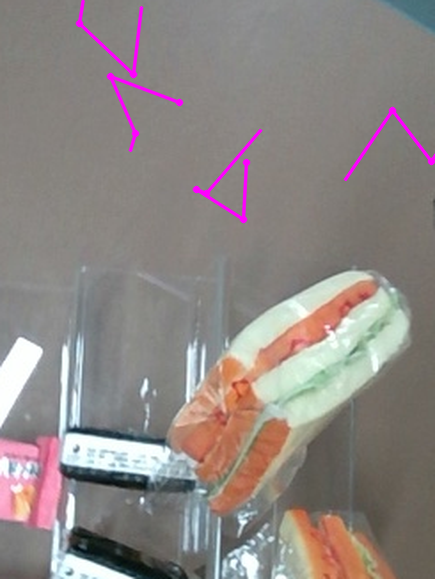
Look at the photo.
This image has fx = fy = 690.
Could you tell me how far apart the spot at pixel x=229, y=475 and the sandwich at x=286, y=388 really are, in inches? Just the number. 3
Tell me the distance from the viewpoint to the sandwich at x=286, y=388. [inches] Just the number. 10
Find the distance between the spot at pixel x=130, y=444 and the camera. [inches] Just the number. 14
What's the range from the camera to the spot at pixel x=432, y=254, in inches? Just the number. 22
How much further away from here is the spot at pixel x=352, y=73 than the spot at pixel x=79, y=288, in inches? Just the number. 3
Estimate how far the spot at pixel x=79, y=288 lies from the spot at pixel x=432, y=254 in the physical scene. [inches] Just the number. 11
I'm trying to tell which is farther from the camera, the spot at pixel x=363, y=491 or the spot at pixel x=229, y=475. spot at pixel x=363, y=491
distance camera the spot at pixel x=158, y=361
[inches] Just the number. 20
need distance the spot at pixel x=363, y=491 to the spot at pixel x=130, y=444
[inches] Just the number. 9
